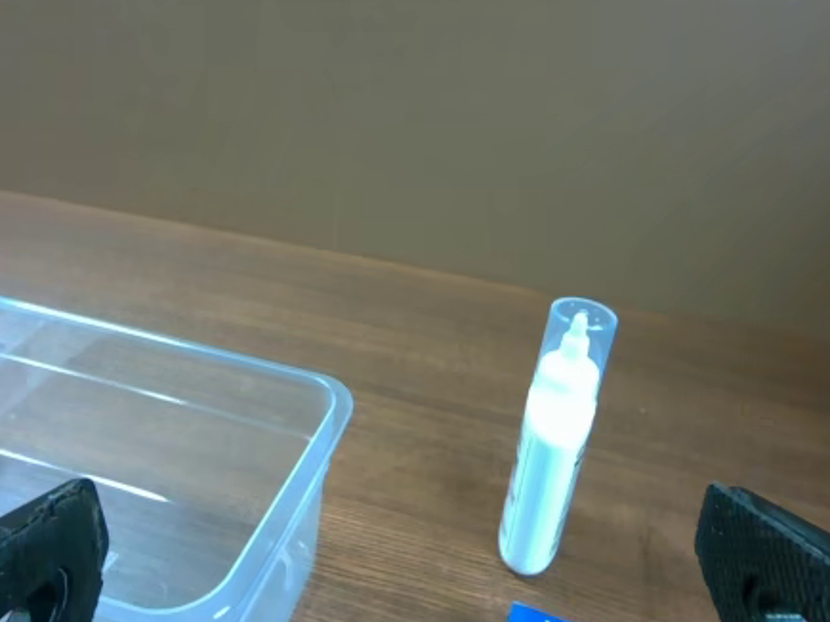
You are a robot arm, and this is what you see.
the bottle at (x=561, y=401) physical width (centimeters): 3
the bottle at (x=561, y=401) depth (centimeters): 27
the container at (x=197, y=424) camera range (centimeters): 31
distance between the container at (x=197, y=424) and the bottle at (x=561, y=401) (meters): 0.18
